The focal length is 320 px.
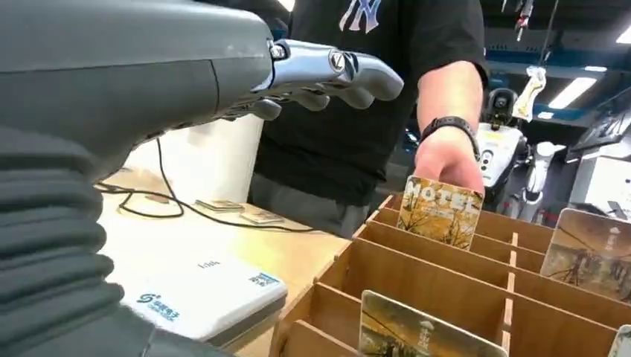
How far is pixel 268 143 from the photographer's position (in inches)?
28.13

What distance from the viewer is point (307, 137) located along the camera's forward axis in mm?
664

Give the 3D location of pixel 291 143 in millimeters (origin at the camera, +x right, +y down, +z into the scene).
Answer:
(-49, -79, 683)

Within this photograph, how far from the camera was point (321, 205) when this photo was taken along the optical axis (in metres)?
0.684

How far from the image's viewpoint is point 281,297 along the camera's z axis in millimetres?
282

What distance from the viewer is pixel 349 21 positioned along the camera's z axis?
0.614 m

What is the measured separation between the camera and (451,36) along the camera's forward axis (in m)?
0.482

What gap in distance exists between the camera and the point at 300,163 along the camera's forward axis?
0.683 m

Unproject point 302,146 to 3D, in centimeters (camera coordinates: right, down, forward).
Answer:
(-2.5, -7.2, 67.2)

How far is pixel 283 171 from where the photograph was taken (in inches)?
27.53

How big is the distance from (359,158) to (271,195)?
0.209 metres

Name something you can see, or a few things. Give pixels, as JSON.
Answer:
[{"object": "sensor", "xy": [201, 293]}]
